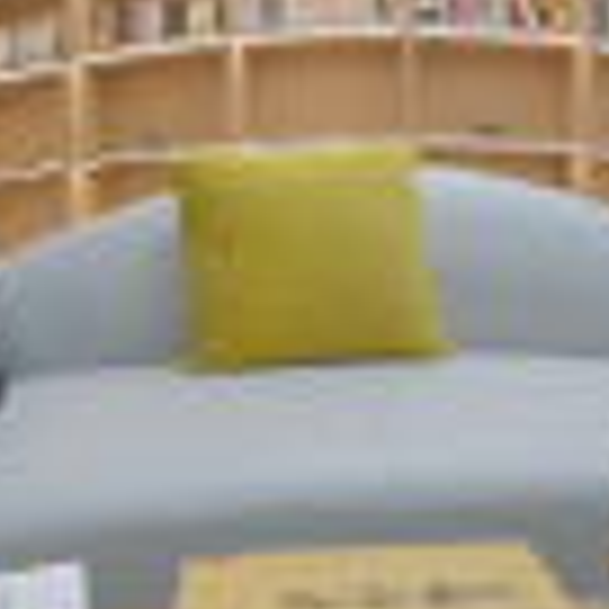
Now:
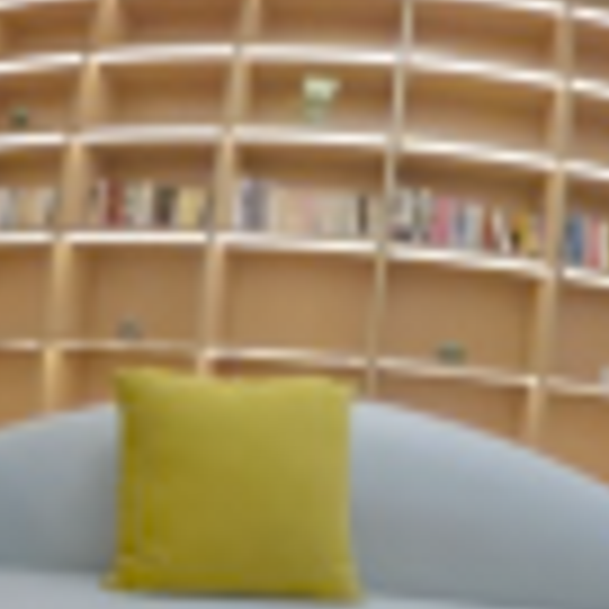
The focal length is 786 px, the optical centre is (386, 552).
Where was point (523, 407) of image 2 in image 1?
[569, 175]
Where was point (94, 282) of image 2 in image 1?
[111, 100]
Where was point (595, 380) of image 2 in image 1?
out of view
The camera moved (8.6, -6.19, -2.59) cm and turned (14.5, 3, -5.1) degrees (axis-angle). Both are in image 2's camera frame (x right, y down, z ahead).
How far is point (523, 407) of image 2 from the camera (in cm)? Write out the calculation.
In image 1: (569, 175)
Lens distortion: too large to triangulate
Estimated depth ≈ 269.3 cm
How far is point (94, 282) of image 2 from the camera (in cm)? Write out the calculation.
In image 1: (111, 100)
Lens distortion: too large to triangulate
Estimated depth ≈ 257.4 cm
